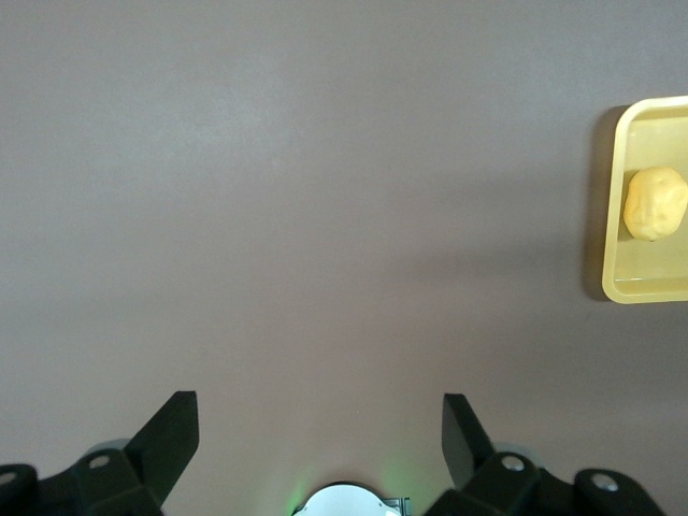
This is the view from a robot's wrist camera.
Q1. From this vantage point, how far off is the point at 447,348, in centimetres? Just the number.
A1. 61.6

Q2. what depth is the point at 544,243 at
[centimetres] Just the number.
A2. 56.9

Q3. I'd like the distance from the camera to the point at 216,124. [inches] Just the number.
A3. 21.6

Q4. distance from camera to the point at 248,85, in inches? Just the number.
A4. 21.1

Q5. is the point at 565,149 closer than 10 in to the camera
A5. Nope.

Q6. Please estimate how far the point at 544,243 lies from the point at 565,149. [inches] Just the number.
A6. 4.9

